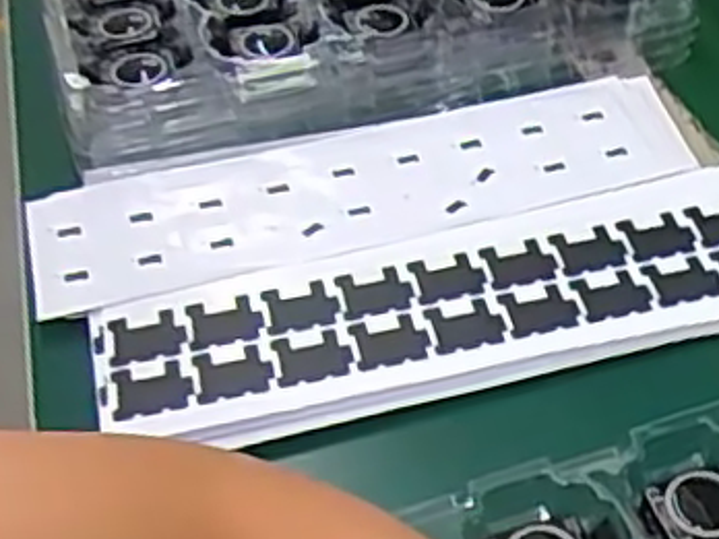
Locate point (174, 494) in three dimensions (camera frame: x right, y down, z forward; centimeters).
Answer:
(-5.2, 6.4, 33.2)

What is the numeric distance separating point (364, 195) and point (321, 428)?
13.2 cm

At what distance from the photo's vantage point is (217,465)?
1.150 ft

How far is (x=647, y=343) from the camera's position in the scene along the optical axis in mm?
477

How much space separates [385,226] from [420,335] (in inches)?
2.66

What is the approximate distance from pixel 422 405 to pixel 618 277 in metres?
0.109

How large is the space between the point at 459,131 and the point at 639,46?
0.114m

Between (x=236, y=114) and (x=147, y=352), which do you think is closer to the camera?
(x=147, y=352)

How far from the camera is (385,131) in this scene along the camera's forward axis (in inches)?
23.13

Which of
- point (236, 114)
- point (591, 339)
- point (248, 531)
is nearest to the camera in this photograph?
point (248, 531)

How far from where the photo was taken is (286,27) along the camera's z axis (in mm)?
595

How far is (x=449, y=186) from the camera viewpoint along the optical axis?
54.8 cm

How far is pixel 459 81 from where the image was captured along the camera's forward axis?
1.951 ft

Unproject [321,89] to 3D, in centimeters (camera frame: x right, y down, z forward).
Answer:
(-1.8, -8.7, 57.3)

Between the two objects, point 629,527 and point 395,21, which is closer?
point 629,527

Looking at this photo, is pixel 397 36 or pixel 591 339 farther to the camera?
pixel 397 36

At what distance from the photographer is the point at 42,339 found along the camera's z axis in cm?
50.7

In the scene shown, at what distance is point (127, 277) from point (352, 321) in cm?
10.4

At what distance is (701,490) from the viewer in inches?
16.39

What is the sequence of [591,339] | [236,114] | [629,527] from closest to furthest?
[629,527] → [591,339] → [236,114]

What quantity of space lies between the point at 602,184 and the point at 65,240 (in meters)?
0.248

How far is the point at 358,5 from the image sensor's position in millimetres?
612

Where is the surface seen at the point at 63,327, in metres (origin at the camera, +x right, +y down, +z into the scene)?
(-0.127, 0.025, 0.513)
